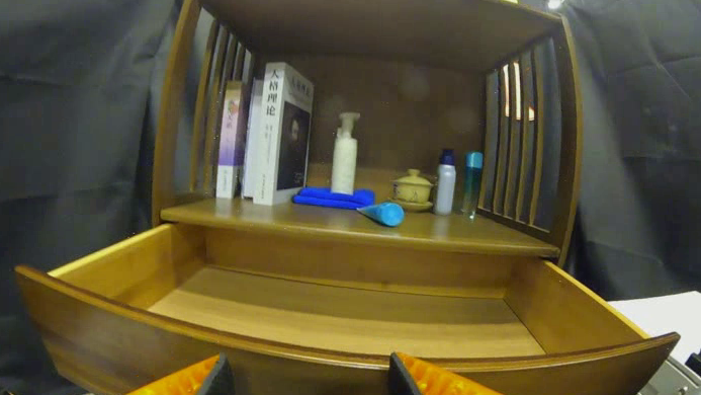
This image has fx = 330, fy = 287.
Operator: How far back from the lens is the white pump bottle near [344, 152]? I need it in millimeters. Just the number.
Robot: 608
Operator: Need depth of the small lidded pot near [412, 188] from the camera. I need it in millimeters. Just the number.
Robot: 588
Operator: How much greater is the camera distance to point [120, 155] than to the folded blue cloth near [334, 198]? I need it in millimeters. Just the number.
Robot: 254
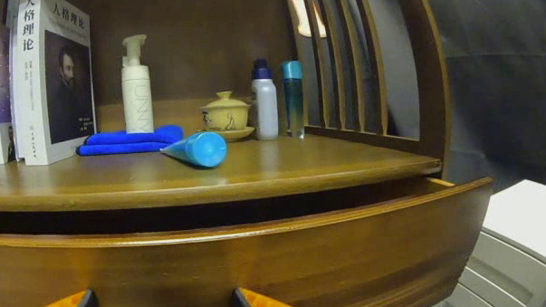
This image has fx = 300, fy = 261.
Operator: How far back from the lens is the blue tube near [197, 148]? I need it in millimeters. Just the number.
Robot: 255
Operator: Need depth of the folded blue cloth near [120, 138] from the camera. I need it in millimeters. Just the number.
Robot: 350
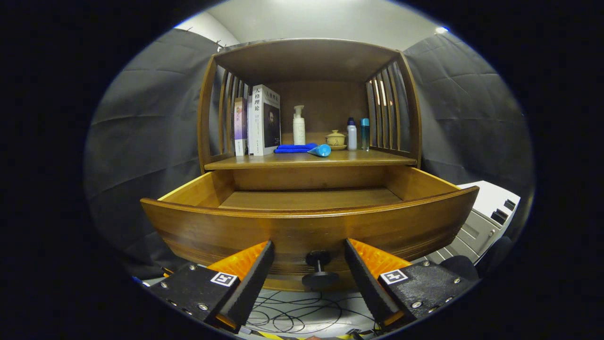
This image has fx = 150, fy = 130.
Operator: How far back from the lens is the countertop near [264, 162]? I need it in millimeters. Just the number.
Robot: 330
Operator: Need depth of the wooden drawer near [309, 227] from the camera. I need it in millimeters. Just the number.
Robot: 134
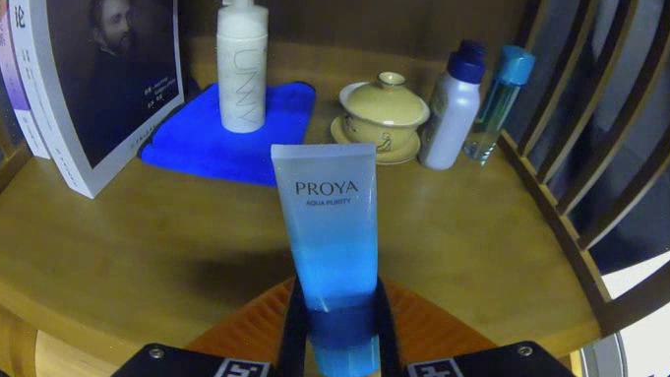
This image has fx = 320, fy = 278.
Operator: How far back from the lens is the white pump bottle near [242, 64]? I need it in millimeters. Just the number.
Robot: 232
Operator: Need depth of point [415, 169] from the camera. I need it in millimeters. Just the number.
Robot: 298
